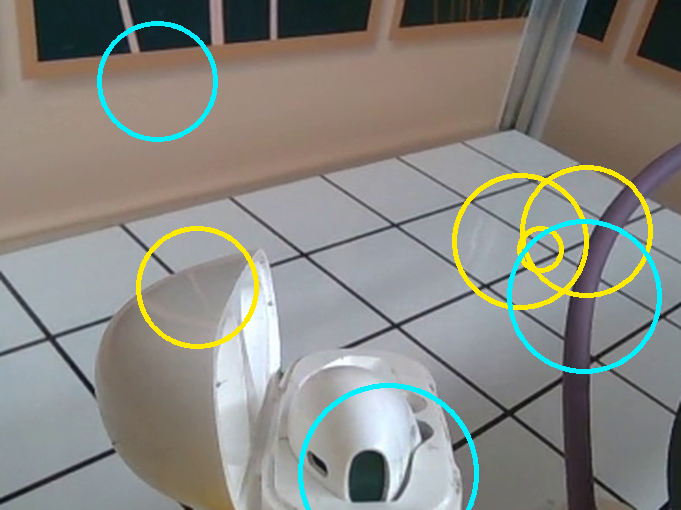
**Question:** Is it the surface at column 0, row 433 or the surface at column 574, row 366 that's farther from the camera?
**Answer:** surface at column 0, row 433

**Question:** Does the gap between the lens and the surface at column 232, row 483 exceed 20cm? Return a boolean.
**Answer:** false

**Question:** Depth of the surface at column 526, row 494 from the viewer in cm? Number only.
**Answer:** 39.2

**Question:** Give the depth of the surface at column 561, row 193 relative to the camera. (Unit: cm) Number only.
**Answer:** 73.6

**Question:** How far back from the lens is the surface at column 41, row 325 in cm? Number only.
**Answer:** 44.6

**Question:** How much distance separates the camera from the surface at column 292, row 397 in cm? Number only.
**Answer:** 7.8

